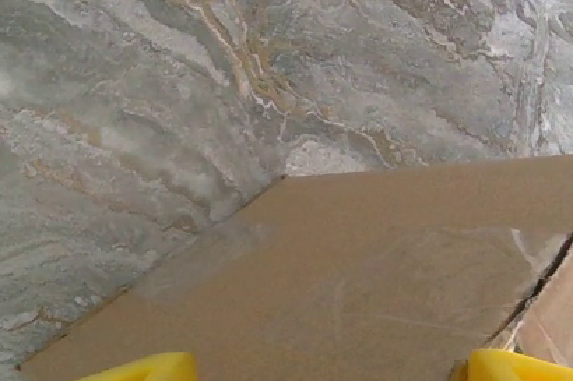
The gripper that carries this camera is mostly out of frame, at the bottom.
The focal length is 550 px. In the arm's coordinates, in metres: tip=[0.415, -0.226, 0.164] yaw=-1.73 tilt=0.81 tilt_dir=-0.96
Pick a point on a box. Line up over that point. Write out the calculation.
Box: at (330, 311)
Going straight down, the gripper lands at: (100, 290)
Error right in the picture ≈ 0.020 m
Error up in the picture ≈ 0.006 m, after correcting for the viewing angle (in raw pixels, the point is below the landing spot)
Picture right, in the arm's axes = (cos(yaw), sin(yaw)) = (cos(-1.73), sin(-1.73)) = (-0.159, -0.987)
Picture up, in the arm's axes = (-sin(yaw), cos(yaw)) = (0.987, -0.159)
Move = error right × picture right + error up × picture up = 0.020 × (-0.159, -0.987) + 0.006 × (0.987, -0.159) = (0.003, -0.021) m
Goal = tip + move = (0.415, -0.226) + (0.003, -0.021) = (0.418, -0.247) m
Length of the move = √(0.003² + (-0.021)²) = 0.021 m
Lined up before moving (within 0.02 m)? 0.021 ≥ 0.02, so no
